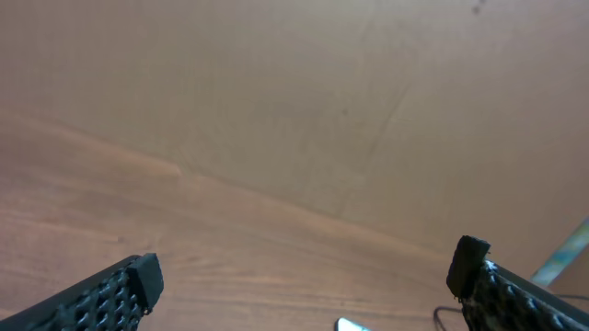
In this image, the depth of the spot at pixel (534, 232) is roughly 0.82 m.
The image puts the spot at pixel (173, 102) at a depth of 0.57 m.
The difference in camera distance, the spot at pixel (318, 130) minus the spot at pixel (151, 251), is 0.26 m.
